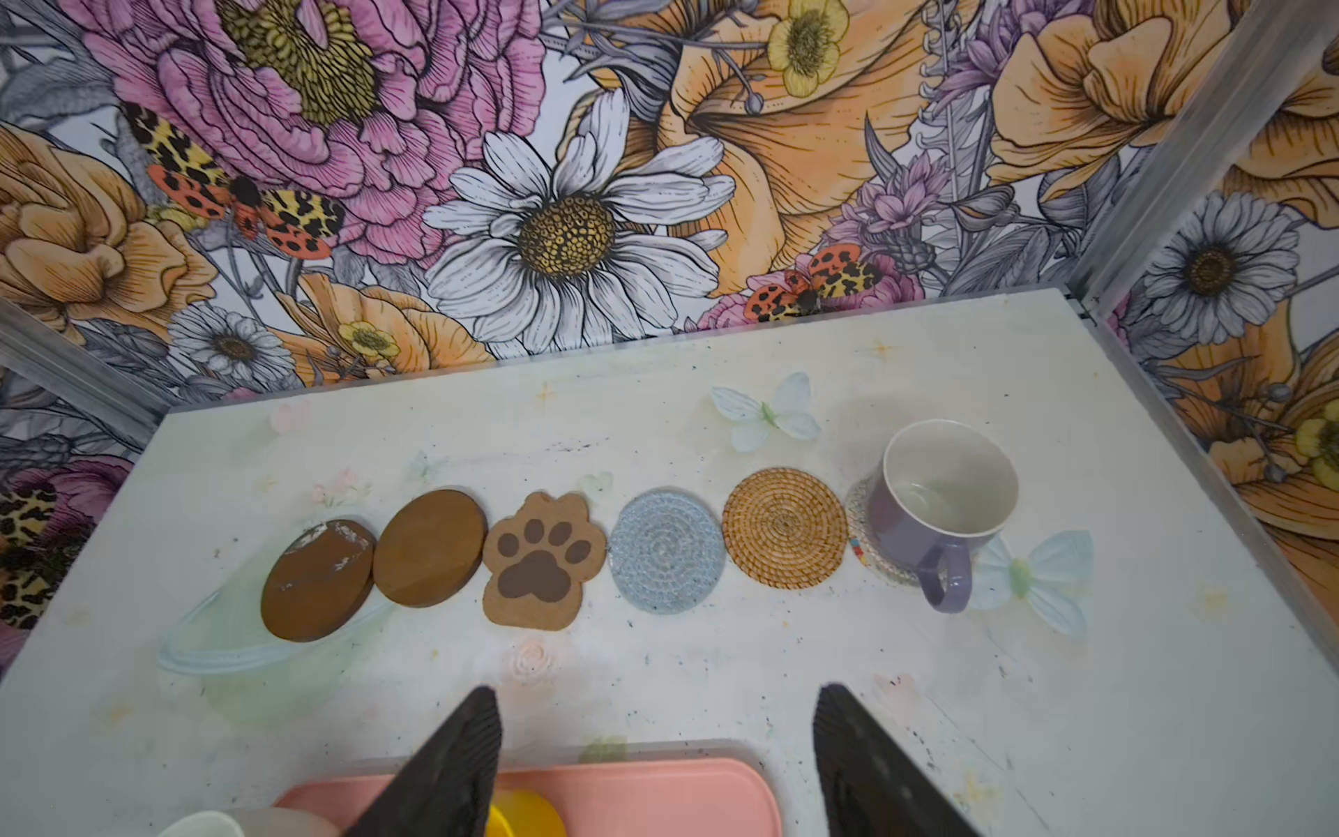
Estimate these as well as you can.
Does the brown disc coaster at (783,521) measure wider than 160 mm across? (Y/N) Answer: N.
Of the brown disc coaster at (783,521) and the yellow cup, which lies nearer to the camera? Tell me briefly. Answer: The yellow cup is the nearer one.
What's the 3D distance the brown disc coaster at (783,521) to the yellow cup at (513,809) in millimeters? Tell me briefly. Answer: It's about 279 mm.
